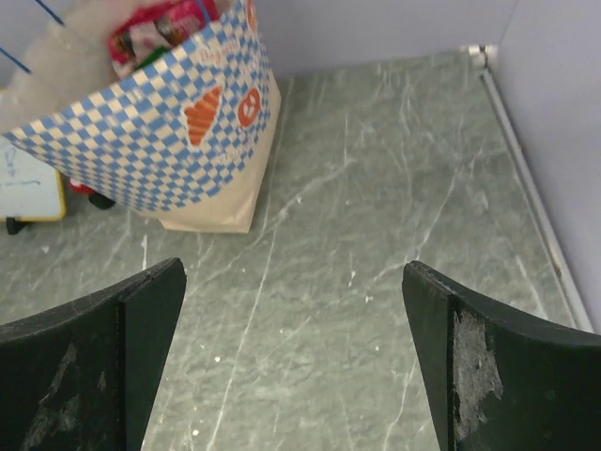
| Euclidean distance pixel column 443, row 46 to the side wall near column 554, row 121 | 0.247 metres |
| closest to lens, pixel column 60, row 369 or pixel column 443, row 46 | Pixel column 60, row 369 |
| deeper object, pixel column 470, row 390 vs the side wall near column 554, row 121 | The side wall near column 554, row 121 |
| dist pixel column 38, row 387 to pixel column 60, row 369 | 0.006 metres |
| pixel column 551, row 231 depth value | 0.538 metres |
